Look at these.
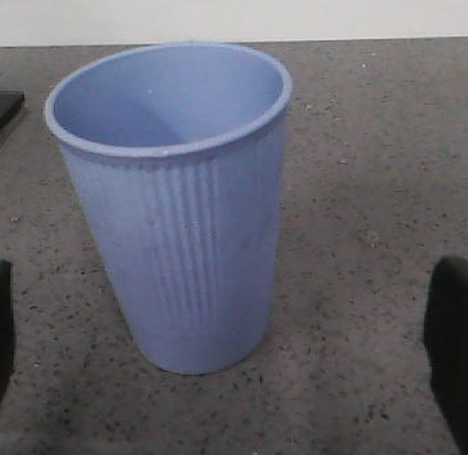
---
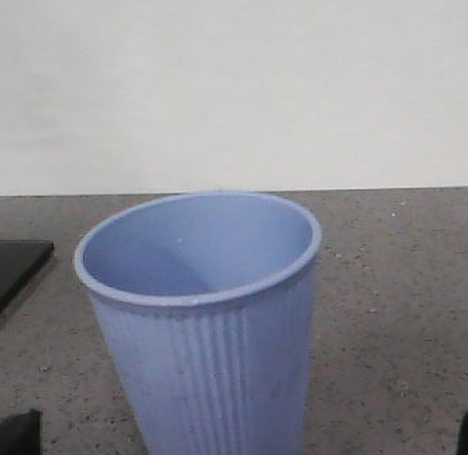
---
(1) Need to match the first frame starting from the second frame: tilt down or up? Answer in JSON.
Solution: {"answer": "down"}
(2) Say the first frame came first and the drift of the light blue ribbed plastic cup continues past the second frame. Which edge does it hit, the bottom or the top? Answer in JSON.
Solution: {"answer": "the bottom"}
